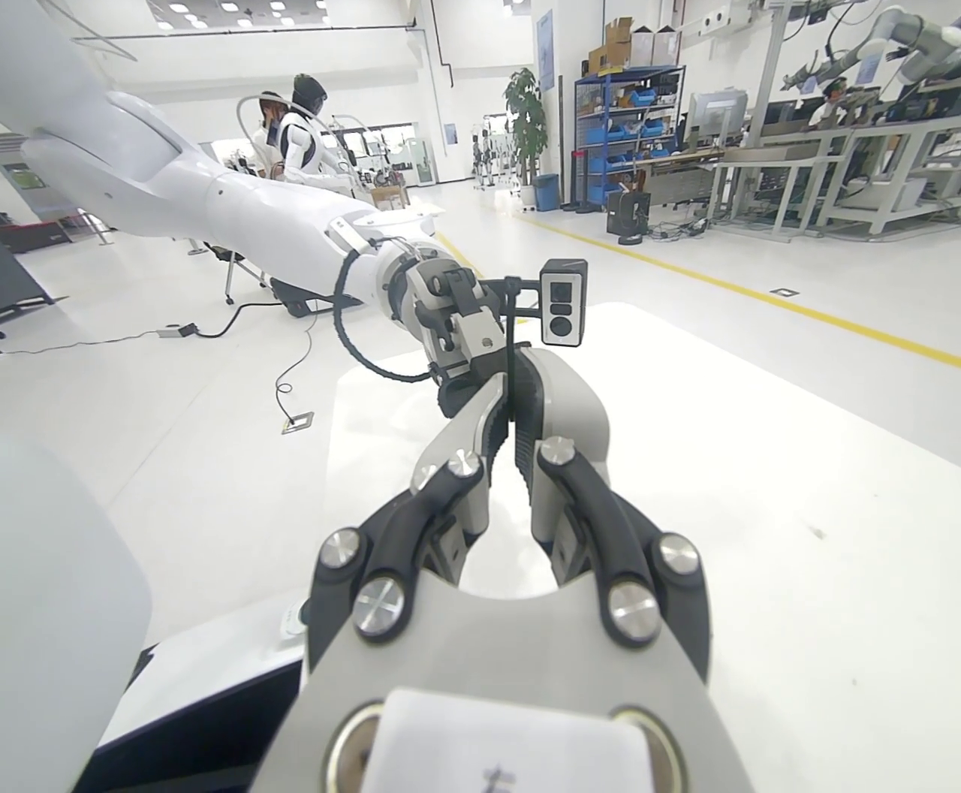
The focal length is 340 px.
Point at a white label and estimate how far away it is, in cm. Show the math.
Position in the image: (435, 742)
Edge pixels: (375, 740), (645, 740)
Span in the image = 645 - 375 = 270 px
True span ≈ 3.5 cm
Depth = focal length · true span / span in the image = 340 · 3.5 / 270 = 4.4 cm
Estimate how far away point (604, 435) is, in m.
0.097
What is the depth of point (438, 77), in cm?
550.2
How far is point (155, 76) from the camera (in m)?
4.407
